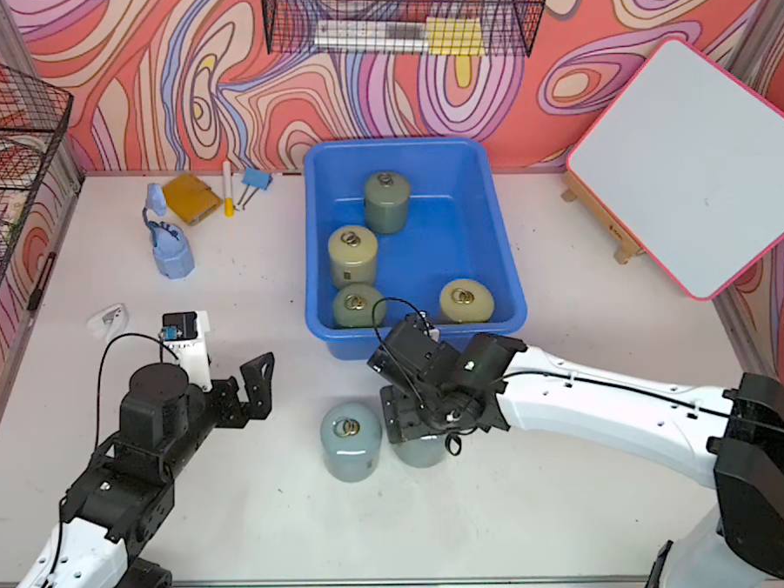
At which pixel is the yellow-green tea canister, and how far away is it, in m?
(460, 301), 0.930 m
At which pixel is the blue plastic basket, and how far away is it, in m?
(454, 268), 1.069 m
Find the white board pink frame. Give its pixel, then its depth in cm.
(695, 190), 98.8 cm
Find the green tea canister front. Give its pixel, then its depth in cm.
(354, 304), 92.5 cm
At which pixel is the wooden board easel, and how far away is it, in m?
(626, 248), 1.059 m
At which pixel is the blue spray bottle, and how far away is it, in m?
(170, 252), 1.023 m
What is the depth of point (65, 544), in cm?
53.9
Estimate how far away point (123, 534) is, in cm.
55.2
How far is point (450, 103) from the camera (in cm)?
115.8
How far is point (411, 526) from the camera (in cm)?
82.8
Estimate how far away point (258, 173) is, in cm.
123.2
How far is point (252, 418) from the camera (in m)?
0.739
